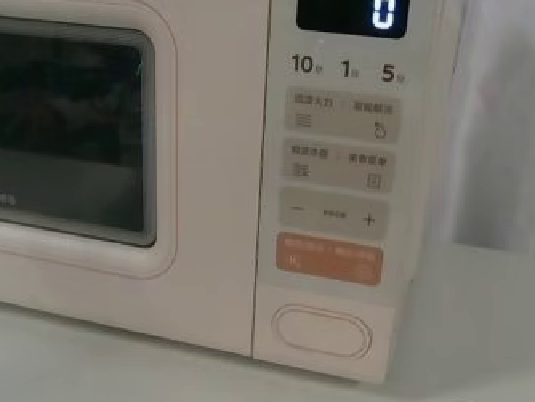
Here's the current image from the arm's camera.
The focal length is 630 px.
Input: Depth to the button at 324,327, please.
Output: 36.4 cm
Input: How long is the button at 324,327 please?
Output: 5.8 cm
